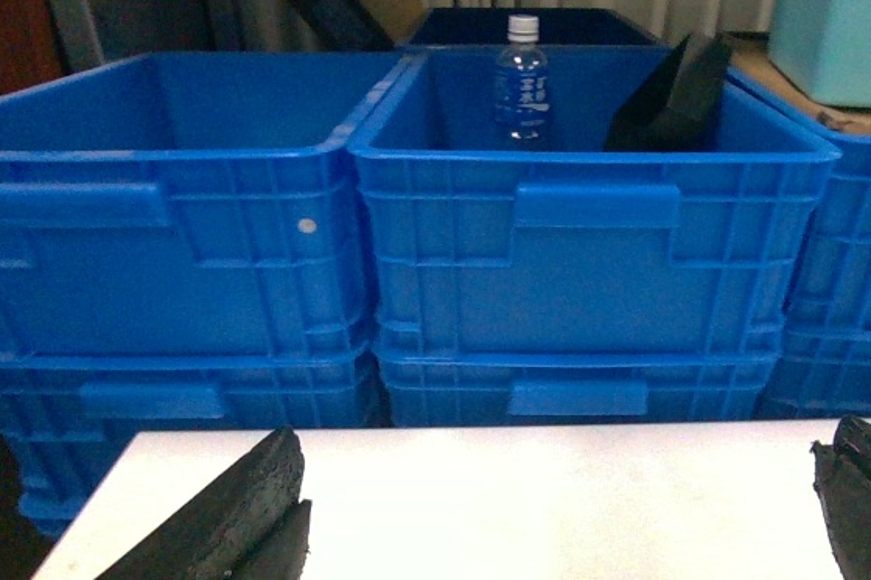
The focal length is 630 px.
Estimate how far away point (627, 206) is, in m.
0.395
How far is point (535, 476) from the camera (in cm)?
44.0
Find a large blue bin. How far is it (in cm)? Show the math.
Pixel: (571, 248)
Edge pixels: (366, 203), (819, 198)
Apparent size = sqrt((819 - 366)^2 + (203 - 198)^2) = 453 px
Physical size: about 29.8 cm
Depth = focal length * physical size / apparent size = 630 * 29.8 / 453 = 41.4 cm
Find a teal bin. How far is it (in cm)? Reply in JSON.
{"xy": [868, 33], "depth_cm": 48.9}
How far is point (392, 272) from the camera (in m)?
0.438
